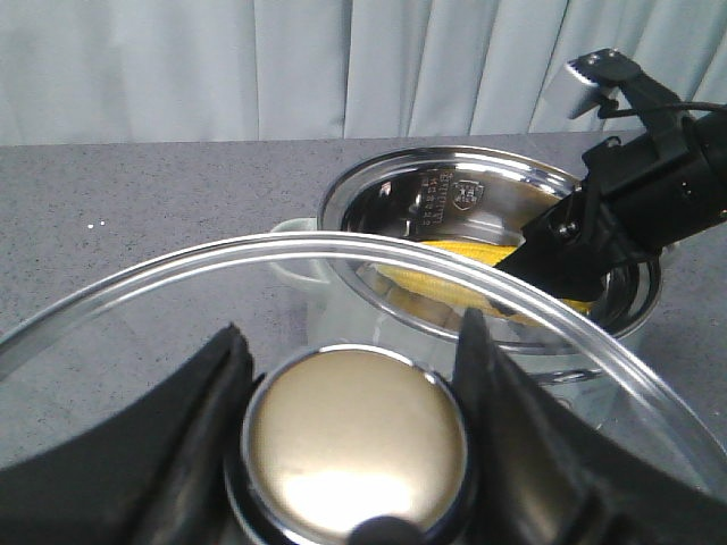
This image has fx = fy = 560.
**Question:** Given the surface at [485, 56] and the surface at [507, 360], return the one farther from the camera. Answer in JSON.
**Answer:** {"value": "surface at [485, 56]"}

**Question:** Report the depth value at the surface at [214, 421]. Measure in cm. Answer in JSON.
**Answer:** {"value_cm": 9.0}

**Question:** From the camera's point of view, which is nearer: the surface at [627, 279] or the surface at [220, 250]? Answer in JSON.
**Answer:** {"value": "surface at [220, 250]"}

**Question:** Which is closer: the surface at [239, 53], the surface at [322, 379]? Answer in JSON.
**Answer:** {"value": "surface at [322, 379]"}

